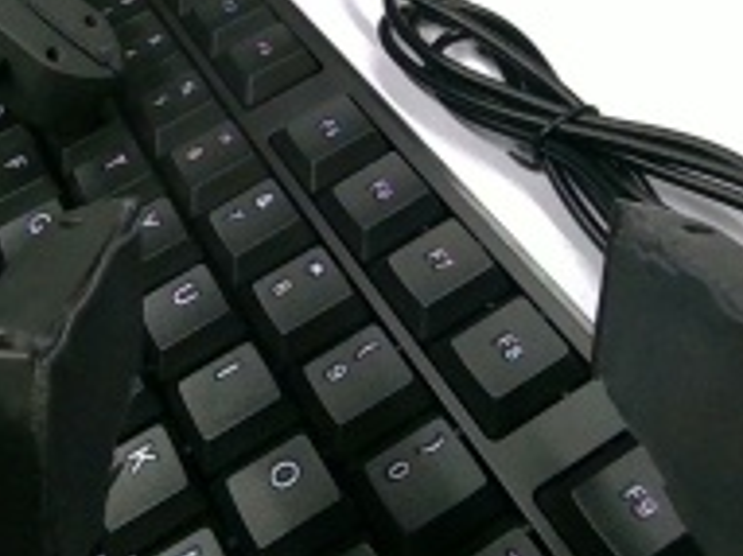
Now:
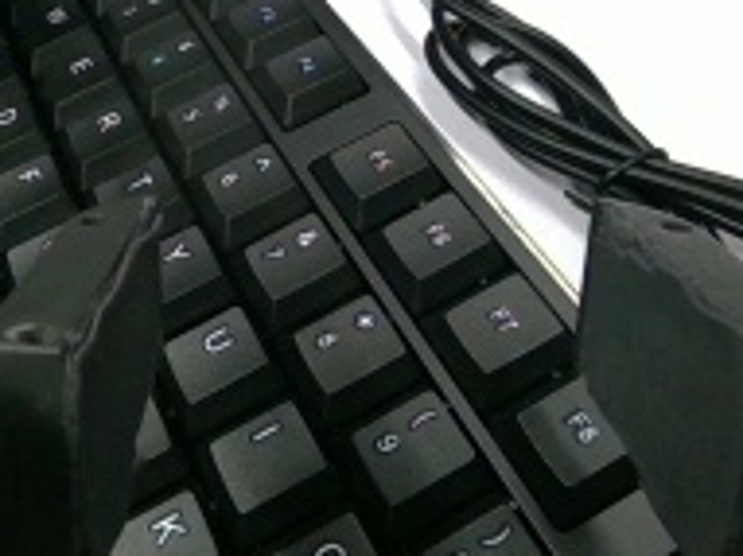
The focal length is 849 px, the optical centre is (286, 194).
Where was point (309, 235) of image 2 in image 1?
[266, 197]
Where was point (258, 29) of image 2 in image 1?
[222, 19]
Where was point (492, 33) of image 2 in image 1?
[441, 13]
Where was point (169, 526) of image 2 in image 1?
[142, 456]
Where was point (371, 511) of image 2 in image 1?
[323, 433]
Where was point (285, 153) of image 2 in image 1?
[246, 128]
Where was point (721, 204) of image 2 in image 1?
[648, 151]
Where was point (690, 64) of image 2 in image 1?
[626, 30]
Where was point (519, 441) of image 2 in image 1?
[453, 363]
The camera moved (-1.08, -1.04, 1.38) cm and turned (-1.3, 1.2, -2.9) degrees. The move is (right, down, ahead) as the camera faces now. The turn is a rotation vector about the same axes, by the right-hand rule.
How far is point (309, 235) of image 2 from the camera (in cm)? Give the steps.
Same point in image 1: (266, 197)
Lens distortion: small
Without the rotation = (266, 197) rotated by (1.3, -1.2, 2.9) degrees = (249, 176)
Shift in x = 249 − 309 = -60 px
Pixels from centre = 249 − 286 = -37 px
Depth = (focal length × move right − pixels from centre × move ahead) ÷ shift = (849 × (-1.08) − (-37) × 1.38) ÷ (-60) = (-916.92 − (-51.06)) ÷ (-60) = -865.86 ÷ (-60) = 14.4 cm
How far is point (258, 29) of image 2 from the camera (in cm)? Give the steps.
Same point in image 1: (222, 19)
Lens distortion: small
Without the rotation = (222, 19) rotated by (1.3, -1.2, 2.9) degrees = (213, -5)
Shift in x = 213 − 258 = -45 px
Pixels from centre = 213 − 286 = -73 px
Depth = (focal length × move right − pixels from centre × move ahead) ÷ shift = (849 × (-1.08) − (-73) × 1.38) ÷ (-45) = (-916.92 − (-100.74)) ÷ (-45) = -816.18 ÷ (-45) = 18.1 cm
